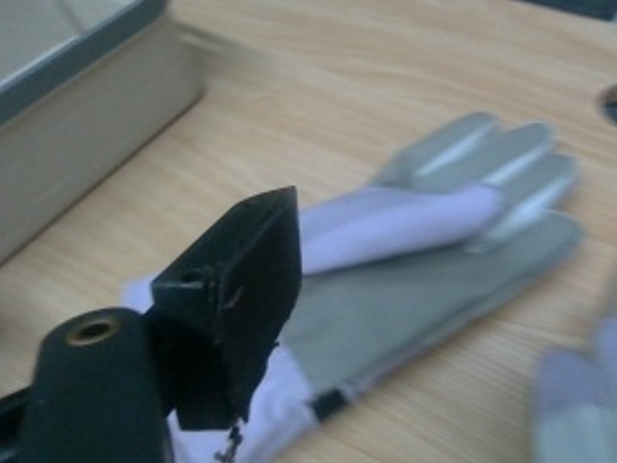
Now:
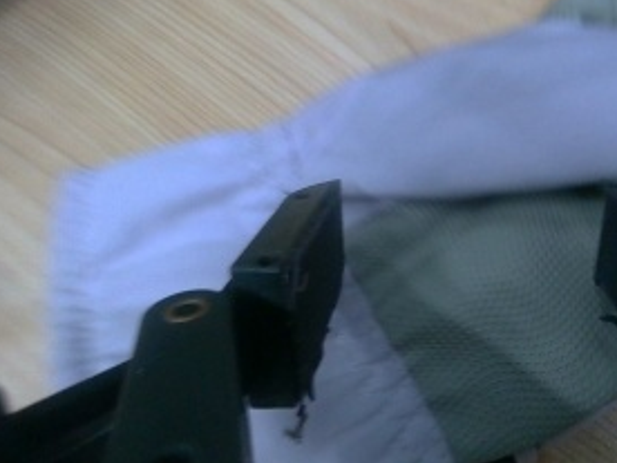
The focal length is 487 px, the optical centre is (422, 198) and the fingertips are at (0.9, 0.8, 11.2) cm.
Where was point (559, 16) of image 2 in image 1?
[374, 184]
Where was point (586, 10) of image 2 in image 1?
[387, 179]
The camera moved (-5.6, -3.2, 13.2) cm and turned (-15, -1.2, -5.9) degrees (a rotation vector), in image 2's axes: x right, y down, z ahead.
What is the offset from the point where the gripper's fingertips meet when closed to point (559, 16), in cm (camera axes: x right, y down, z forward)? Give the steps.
Match in image 1: (374, 184)
Lens distortion: small
Corrected for the turn = (374, 184) rotated by (15, 1.2, 5.9) degrees = (391, 48)
Disparity in x = 391 − 559 = -168 px
Pixels from centre = 391 − 422 = -31 px
Depth = (focal length × move right − pixels from centre × move ahead) / disparity = (487 × (-5.6) − (-31) × 13.2) / (-168) = (-2727.2 − (-409.2)) / (-168) = -2318 / (-168) = 13.8 cm
Right of the camera = (x − centre x) × depth / focal length = (559 − 422) × 13.8 / 487 = 3.9 cm
Down from the camera = (y − centre y) × depth / focal length = (16 − 198) × 13.8 / 487 = -5.2 cm
From the fingertips = (right, down, depth) − fingertips = (3.9, -5.2, 13.8) − (0.9, 0.8, 11.2) = (3.0, -6.0, 2.6) cm
If I closed now, would that point be between the fingertips? no
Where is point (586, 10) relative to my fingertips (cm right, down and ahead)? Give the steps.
Match in image 1: (387, 179)
Lens distortion: small
Corrected for the turn = (387, 179) rotated by (15, 1.2, 5.9) degrees = (405, 44)
Disparity in x = 405 − 586 = -181 px
Pixels from centre = 405 − 422 = -17 px
Depth = (focal length × move right − pixels from centre × move ahead) / disparity = (487 × (-5.6) − (-17) × 13.2) / (-181) = (-2727.2 − (-224.4)) / (-181) = -2502.8 / (-181) = 13.8 cm
Right of the camera = (x − centre x) × depth / focal length = (586 − 422) × 13.8 / 487 = 4.6 cm
Down from the camera = (y − centre y) × depth / focal length = (10 − 198) × 13.8 / 487 = -5.3 cm
From the fingertips = (right, down, depth) − fingertips = (4.6, -5.3, 13.8) − (0.9, 0.8, 11.2) = (3.7, -6.1, 2.6) cm
If I closed now, would that point be between the fingertips? no
